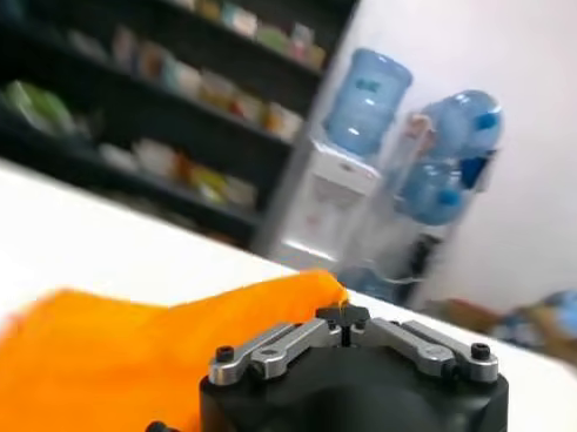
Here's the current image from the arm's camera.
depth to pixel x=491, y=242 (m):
2.07
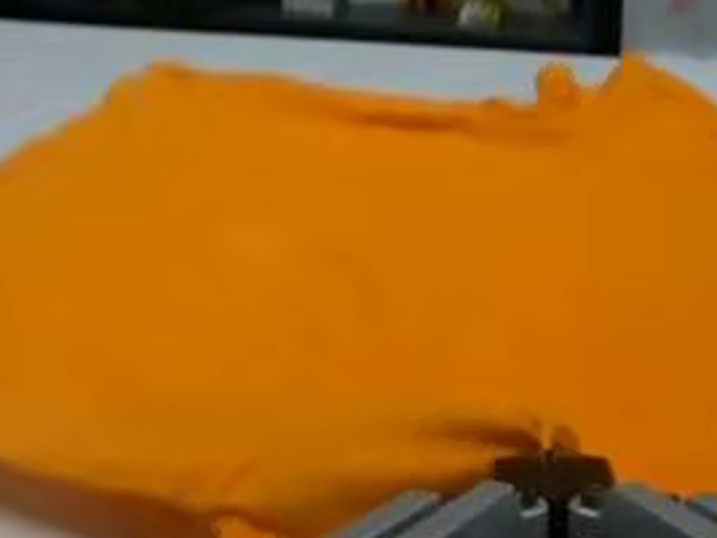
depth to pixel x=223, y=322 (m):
0.44
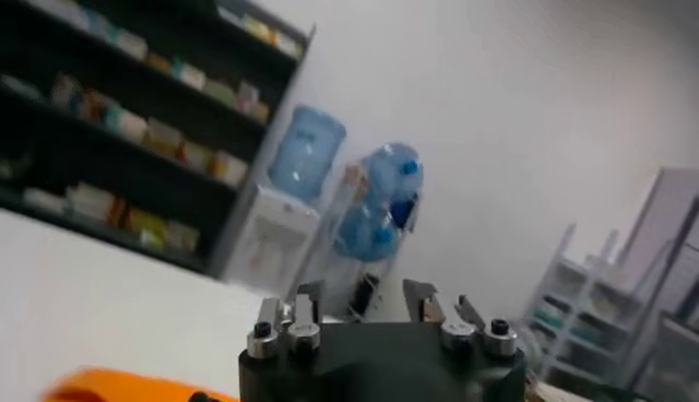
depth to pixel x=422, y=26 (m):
1.92
